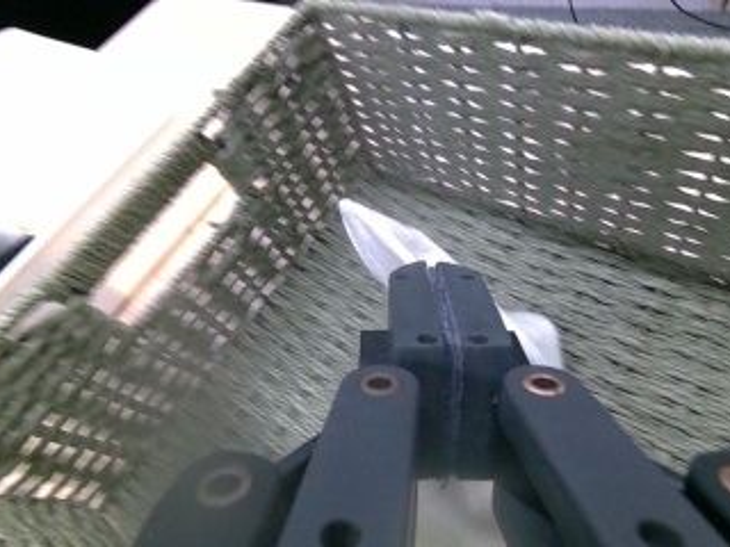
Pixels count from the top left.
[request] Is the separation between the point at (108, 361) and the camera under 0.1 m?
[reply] No.
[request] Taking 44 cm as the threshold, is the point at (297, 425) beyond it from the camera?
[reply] No.
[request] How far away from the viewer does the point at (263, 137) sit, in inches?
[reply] It's roughly 10 in from the lens.
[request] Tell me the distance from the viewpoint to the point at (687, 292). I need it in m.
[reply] It's 0.22 m away.
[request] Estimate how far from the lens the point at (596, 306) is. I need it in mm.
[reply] I'd say 233 mm.
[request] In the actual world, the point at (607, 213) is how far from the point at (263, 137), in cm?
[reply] Estimated: 17 cm.
